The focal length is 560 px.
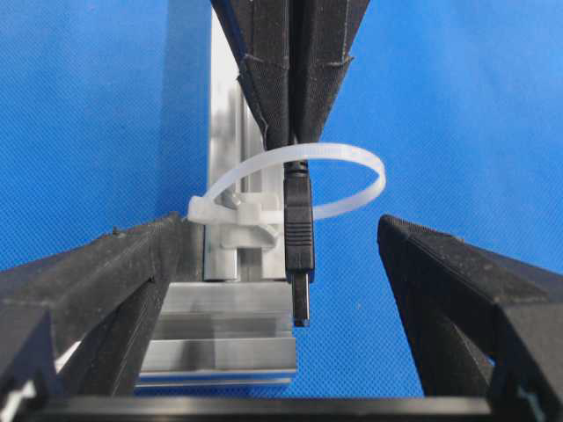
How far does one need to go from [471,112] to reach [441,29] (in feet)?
0.169

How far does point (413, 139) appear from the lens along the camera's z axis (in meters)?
0.249

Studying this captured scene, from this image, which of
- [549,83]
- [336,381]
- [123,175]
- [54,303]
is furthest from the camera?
[549,83]

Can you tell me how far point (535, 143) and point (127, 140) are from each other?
0.598 feet

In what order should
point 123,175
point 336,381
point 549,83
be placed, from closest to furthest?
point 336,381 < point 123,175 < point 549,83

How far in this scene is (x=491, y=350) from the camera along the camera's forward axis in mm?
88

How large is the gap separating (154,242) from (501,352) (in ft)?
0.260

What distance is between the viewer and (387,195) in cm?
23.5

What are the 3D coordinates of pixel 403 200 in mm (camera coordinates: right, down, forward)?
(55, -3, 235)

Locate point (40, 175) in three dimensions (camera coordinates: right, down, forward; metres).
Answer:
(-0.093, -0.013, 0.227)

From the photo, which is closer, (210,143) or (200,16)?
(210,143)

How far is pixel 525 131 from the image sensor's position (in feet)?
0.843

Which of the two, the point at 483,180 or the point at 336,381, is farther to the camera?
the point at 483,180

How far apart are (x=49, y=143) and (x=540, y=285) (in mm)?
201

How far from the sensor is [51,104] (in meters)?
0.242

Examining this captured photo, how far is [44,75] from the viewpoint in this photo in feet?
0.817

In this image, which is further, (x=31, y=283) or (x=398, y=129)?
(x=398, y=129)

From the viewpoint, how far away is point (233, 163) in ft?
0.688

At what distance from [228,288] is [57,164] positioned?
98 mm

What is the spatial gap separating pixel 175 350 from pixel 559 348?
12.2 centimetres

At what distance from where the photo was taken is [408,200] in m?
0.235

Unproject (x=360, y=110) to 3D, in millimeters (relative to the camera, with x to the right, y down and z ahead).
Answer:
(40, -44, 254)

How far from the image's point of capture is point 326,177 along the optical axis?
236 millimetres
